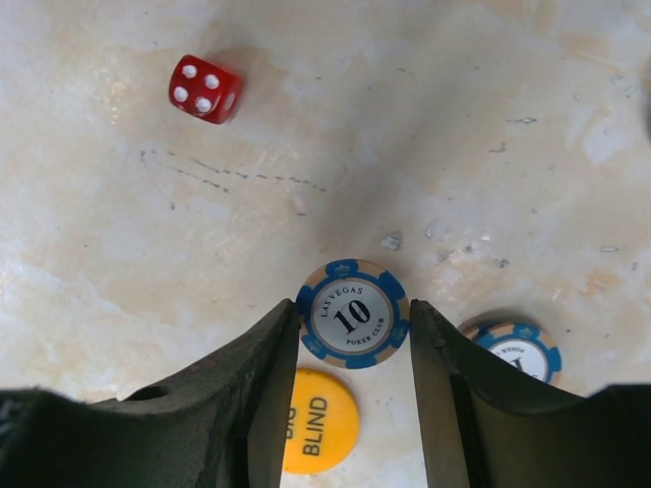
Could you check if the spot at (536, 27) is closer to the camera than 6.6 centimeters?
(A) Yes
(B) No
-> B
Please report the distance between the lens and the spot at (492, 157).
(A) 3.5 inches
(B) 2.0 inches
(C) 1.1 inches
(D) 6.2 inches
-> D
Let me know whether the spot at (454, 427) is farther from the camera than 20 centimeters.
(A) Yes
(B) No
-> B
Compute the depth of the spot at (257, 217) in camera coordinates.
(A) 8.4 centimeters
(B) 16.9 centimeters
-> B
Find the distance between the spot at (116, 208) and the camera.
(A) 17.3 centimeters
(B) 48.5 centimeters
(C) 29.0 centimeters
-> A
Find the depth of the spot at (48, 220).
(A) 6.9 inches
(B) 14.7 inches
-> A
